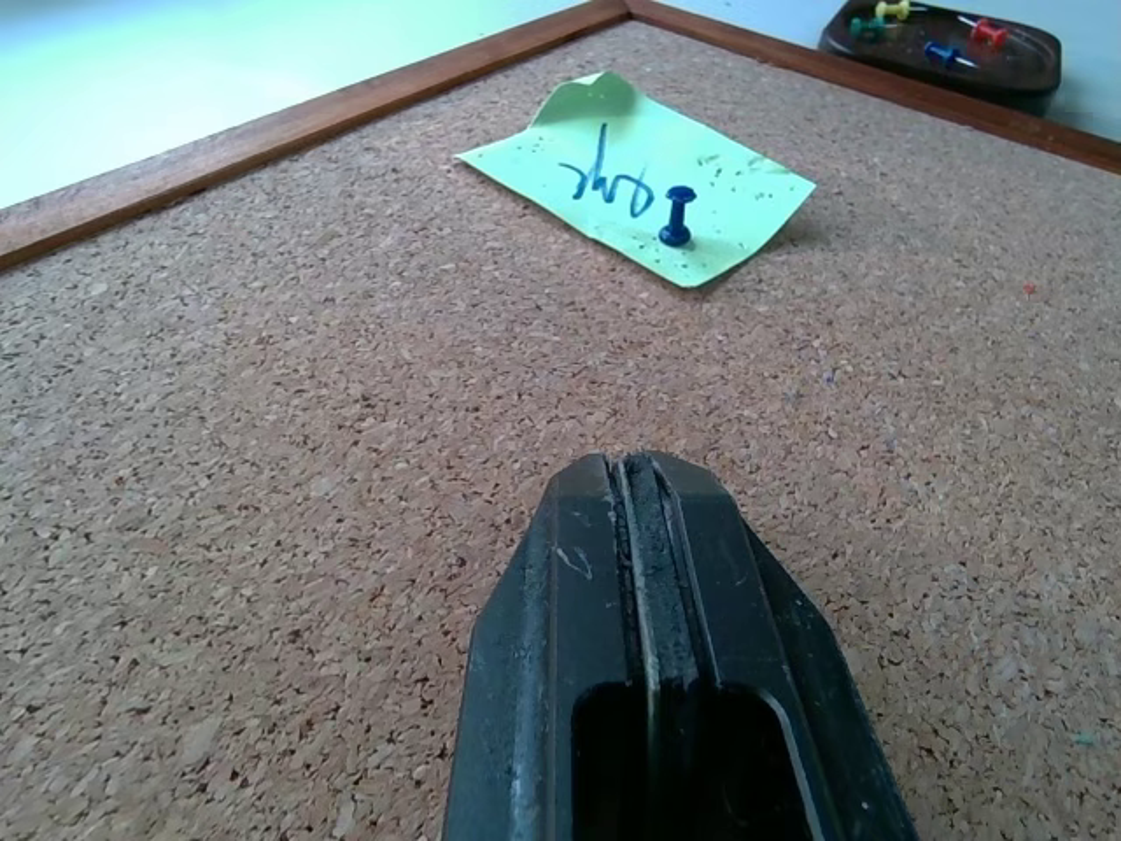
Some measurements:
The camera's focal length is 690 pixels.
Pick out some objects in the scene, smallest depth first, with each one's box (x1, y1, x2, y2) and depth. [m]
1. cork board: [0, 25, 1121, 841], 0.114 m
2. blue push pin: [659, 186, 695, 247], 0.160 m
3. green sticky note: [459, 74, 814, 287], 0.187 m
4. dark brown tray: [820, 0, 1061, 114], 0.260 m
5. blue push pin: [923, 42, 976, 68], 0.268 m
6. red push pin: [970, 18, 1007, 49], 0.286 m
7. green push pin: [850, 18, 888, 40], 0.286 m

